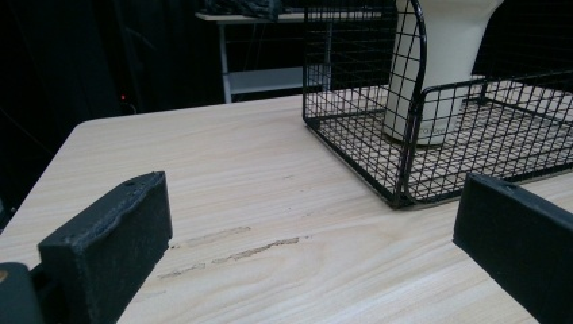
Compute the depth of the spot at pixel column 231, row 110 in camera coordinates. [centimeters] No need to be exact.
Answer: 48
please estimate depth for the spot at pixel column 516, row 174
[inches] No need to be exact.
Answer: 11
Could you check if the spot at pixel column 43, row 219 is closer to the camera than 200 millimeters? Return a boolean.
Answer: False
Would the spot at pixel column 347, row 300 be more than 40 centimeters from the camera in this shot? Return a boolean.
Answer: False
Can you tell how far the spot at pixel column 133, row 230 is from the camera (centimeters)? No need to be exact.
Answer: 7
